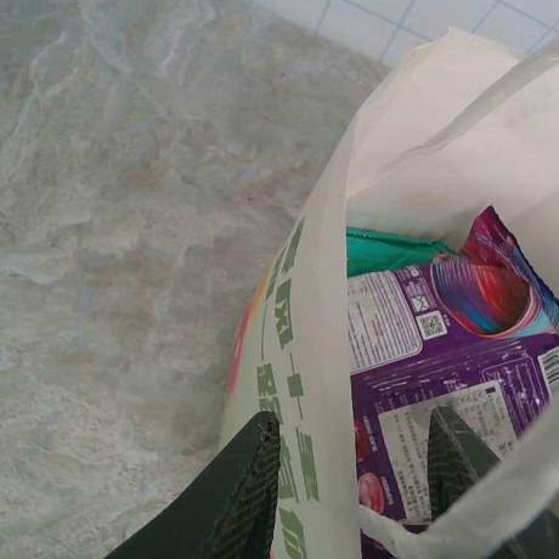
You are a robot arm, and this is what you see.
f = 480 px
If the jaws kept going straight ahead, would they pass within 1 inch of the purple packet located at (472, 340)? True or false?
false
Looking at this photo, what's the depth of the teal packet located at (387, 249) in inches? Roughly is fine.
about 11 inches
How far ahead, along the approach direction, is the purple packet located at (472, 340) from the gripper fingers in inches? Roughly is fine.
about 5 inches
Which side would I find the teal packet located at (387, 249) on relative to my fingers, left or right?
right
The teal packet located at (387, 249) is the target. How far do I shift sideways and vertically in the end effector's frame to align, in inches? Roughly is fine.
right: 1 inch, down: 2 inches
